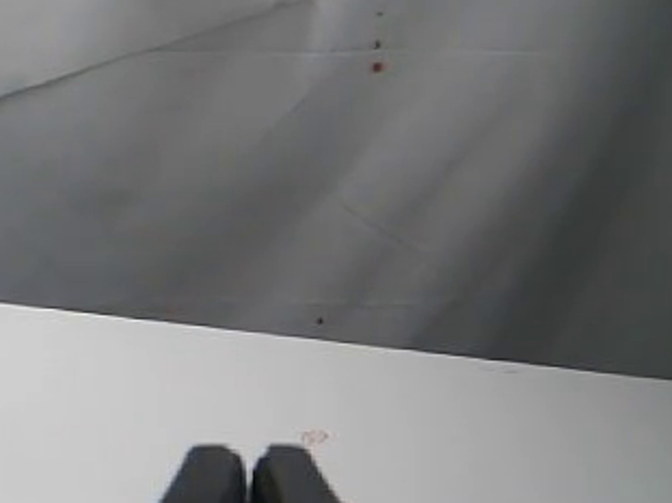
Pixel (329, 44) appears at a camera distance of 92.0 cm.
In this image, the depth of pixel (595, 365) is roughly 104.1 cm.
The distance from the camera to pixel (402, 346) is 103.0 cm.
